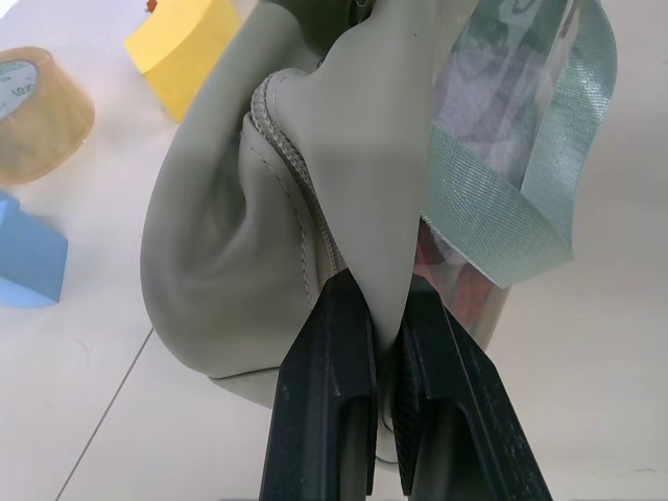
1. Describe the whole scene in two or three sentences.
A black gripper holds a smooth grey-green pouch-like item with a zipper, seen from close up. Behind it is a clear container with a pale teal ribbon or strap, resting on a whitish surface. At the left are a roll of tan tape, a yellow block and a blue block.
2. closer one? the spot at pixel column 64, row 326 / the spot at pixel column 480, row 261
the spot at pixel column 480, row 261
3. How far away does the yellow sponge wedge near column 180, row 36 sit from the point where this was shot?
approximately 285 millimeters
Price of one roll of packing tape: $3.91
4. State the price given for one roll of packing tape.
$3.91
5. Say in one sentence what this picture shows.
A dark two-fingered gripper is pinching a soft grey-green bag or pouch with a zipper above a pale surface.
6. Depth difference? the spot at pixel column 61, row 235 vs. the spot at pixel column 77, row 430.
approximately 59 millimeters
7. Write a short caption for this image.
A robot gripper grasping a grey-green zippered pouch over a pale tabletop.
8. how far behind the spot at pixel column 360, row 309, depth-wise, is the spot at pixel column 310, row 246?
approximately 21 millimeters
